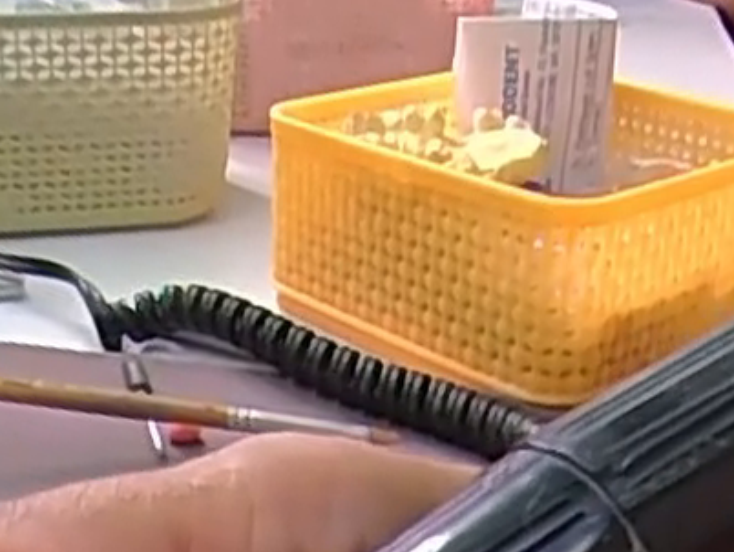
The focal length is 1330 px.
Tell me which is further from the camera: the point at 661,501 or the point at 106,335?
the point at 106,335

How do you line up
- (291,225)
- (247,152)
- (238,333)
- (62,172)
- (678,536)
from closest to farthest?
(678,536) < (238,333) < (291,225) < (62,172) < (247,152)

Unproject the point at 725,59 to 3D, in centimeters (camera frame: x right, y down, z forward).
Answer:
(28.9, -17.5, 109.2)

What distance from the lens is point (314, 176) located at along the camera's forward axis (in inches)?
15.76

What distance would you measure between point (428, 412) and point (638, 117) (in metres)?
0.170

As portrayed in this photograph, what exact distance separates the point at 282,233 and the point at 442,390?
100mm

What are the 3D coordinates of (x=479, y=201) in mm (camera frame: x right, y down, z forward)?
(30, -20, 358)

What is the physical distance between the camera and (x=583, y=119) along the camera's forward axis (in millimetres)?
458

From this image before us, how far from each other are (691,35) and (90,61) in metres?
0.709

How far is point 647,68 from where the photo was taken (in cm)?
107.0

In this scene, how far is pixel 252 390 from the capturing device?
0.375m

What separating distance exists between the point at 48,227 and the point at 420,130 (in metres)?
0.156

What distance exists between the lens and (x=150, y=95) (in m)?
0.479

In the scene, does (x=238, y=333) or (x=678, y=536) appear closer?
(x=678, y=536)

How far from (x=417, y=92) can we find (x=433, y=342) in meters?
0.124

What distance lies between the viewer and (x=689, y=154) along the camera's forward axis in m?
0.462

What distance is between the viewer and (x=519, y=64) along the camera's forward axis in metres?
0.449

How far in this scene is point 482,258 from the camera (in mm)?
362

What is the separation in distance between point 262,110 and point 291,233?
230 millimetres

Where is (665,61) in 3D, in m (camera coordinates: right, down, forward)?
(0.237, -0.171, 1.075)

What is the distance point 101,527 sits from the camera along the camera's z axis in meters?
0.127

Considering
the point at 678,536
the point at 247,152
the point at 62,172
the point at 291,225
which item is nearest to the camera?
the point at 678,536

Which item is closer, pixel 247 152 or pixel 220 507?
pixel 220 507
